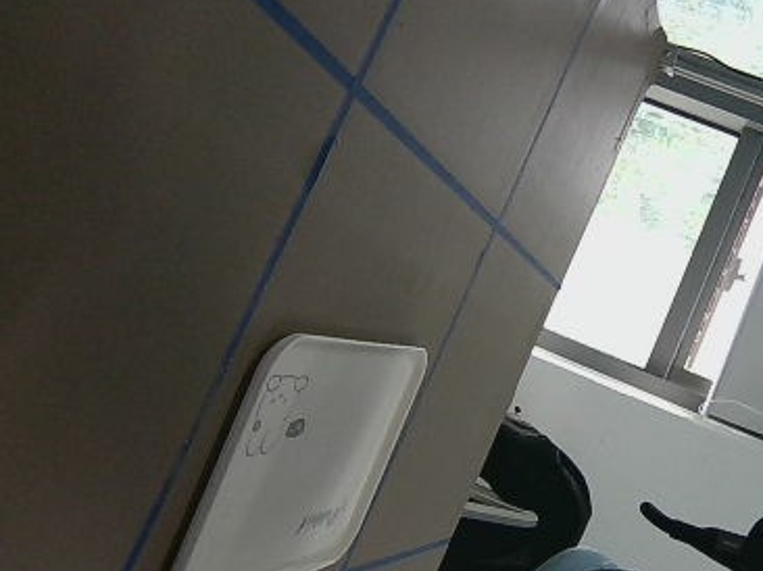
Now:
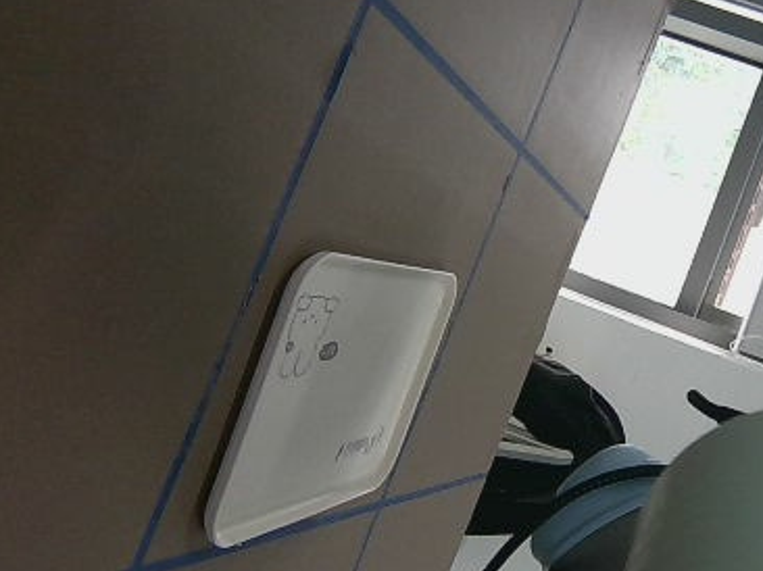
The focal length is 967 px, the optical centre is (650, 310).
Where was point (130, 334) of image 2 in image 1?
[99, 421]
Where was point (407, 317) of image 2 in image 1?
[376, 392]
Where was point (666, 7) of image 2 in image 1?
[643, 85]
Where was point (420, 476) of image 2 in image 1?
[381, 545]
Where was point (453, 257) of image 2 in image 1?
[424, 332]
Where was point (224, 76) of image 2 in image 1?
[206, 172]
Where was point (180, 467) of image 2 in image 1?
[140, 548]
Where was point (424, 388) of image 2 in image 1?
[389, 460]
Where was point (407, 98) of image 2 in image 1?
[385, 184]
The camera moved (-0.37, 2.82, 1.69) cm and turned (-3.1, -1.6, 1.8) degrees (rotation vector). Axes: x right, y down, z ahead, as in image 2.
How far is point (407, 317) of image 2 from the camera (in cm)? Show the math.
Match in image 1: (376, 392)
Lens distortion: small
Without the rotation = (376, 392) rotated by (3.1, 1.6, -1.8) degrees = (408, 347)
Shift in y = 347 - 317 = 30 px
Pixels from centre = 347 - 310 = 37 px
Depth = (focal length · move down - pixels from centre · move ahead) / shift = (967 · 2.82 - 37 · 1.69) / 30 = (2726.94 - 62.53) / 30 = 2664.41 / 30 = 88.8 cm
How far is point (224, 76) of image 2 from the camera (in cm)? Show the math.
Match in image 1: (206, 172)
Lens distortion: small
Without the rotation = (206, 172) rotated by (3.1, 1.6, -1.8) degrees = (230, 134)
Shift in y = 134 - 76 = 58 px
Pixels from centre = 134 - 310 = -176 px
Depth = (focal length · move down - pixels from centre · move ahead) / shift = (967 · 2.82 - (-176) · 1.69) / 58 = (2726.94 - (-297.44)) / 58 = 3024.38 / 58 = 52.1 cm
